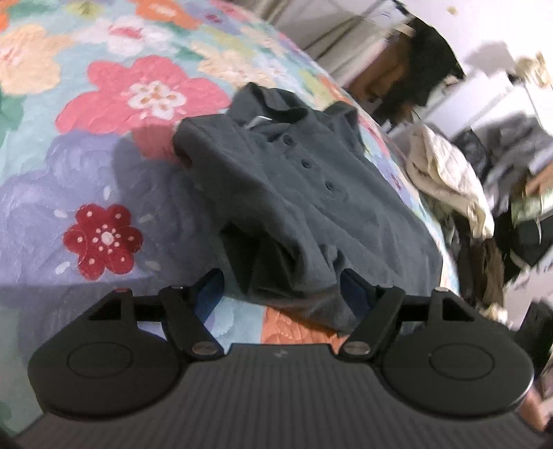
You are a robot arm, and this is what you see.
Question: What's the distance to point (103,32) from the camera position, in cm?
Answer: approx. 18.7 centimetres

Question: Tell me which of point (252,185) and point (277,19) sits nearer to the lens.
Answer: point (252,185)

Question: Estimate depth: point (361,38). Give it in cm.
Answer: approx. 92.3 centimetres

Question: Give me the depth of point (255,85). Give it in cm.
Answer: approx. 30.3 centimetres

